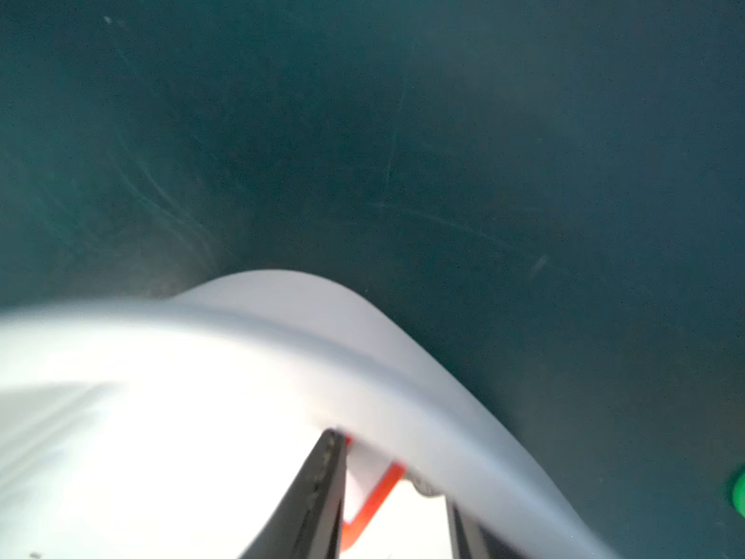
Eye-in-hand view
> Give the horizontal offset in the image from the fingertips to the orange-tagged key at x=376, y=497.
0.003m to the left
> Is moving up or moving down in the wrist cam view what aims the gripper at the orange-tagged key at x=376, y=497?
down
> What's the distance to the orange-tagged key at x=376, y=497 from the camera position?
0.098m
